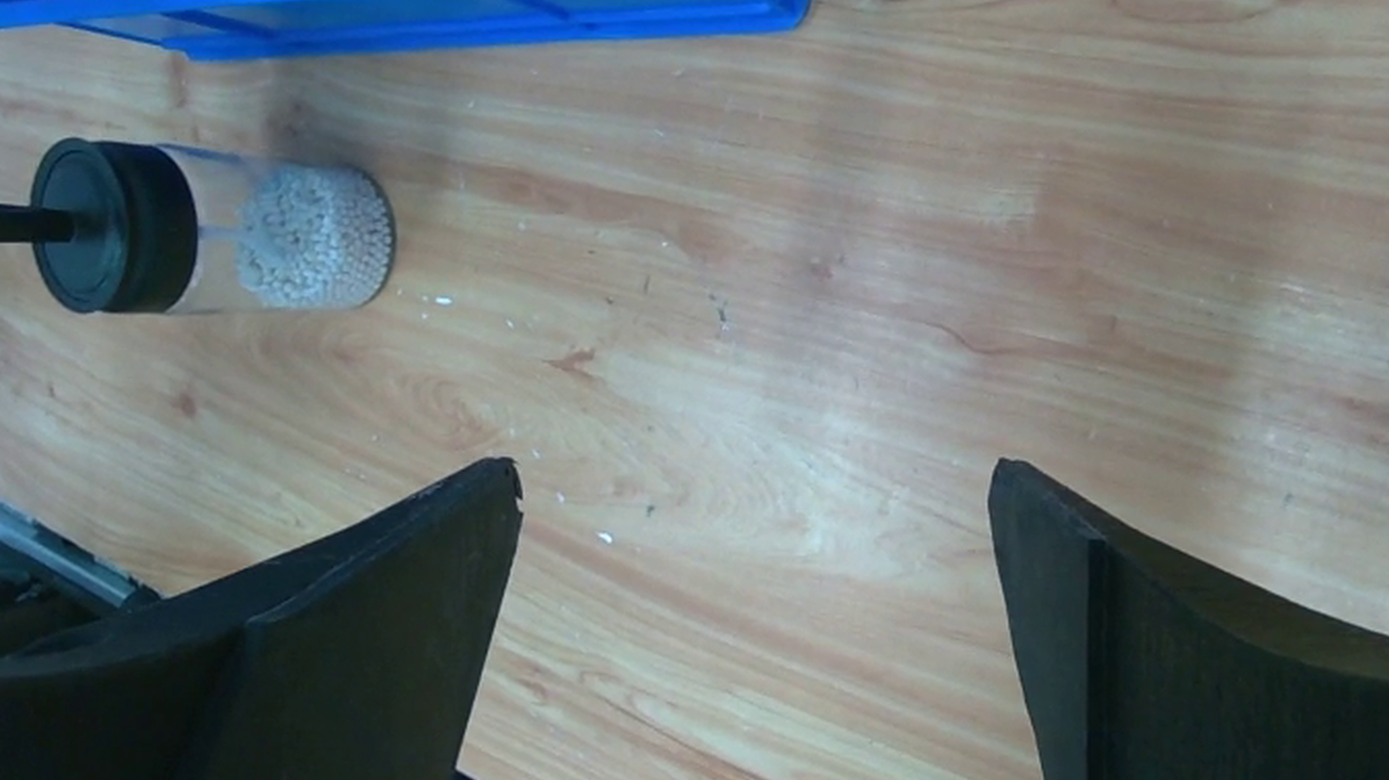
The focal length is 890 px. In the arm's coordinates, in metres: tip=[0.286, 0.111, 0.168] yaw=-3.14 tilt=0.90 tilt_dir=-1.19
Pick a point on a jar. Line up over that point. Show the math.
Jar: pixel (173, 229)
Going straight down, the gripper lands at: (965, 403)
Gap right in the image ≈ -0.256 m
Gap up in the image ≈ 0.057 m
Image right, in the arm's axes = (cos(yaw), sin(yaw)) = (cos(-3.14), sin(-3.14)) = (-1.000, -0.002)
Image up, in the arm's axes = (-sin(yaw), cos(yaw)) = (0.002, -1.000)
Move = gap right × image right + gap up × image up = -0.256 × (-1.000, -0.002) + 0.057 × (0.002, -1.000) = (0.256, -0.056) m
Target = tip + move = (0.286, 0.111) + (0.256, -0.056) = (0.542, 0.055) m
Distance to move = √(0.256² + (-0.056)²) = 0.262 m
Lined up already (within 0.02 m)? 0.262 ≥ 0.02, so no
